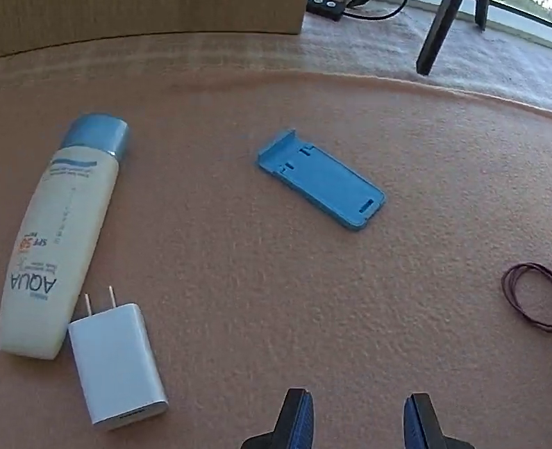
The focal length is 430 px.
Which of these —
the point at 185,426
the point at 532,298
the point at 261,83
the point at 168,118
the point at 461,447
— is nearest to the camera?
the point at 461,447

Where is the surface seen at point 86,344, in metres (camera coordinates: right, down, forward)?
(-0.084, 0.048, 0.168)

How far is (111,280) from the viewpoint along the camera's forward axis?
0.691 feet

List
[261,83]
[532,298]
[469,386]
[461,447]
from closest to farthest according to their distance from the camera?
1. [461,447]
2. [469,386]
3. [532,298]
4. [261,83]

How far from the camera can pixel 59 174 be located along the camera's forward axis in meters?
0.213

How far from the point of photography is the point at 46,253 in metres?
0.188

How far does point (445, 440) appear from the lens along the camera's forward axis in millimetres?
83

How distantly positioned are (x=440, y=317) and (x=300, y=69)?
0.217 meters

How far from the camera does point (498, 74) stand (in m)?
0.396

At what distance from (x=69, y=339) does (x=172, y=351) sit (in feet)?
0.179

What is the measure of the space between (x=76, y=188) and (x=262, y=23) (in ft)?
0.776

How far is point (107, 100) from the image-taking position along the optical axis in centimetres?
29.2

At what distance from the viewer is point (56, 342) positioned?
0.174 m

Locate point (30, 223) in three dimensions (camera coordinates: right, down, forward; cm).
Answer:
(-12.8, -0.5, 19.7)

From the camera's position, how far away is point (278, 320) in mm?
207

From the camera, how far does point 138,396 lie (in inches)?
6.22

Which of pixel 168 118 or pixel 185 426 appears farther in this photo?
pixel 168 118

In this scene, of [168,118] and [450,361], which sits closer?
[450,361]

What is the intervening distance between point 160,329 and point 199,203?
0.077 metres

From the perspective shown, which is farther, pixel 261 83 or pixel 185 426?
pixel 261 83

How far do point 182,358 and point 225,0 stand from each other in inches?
11.69

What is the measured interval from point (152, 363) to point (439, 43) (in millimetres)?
348

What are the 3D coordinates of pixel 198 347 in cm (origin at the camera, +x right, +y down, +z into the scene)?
(-3.8, 5.6, 19.5)
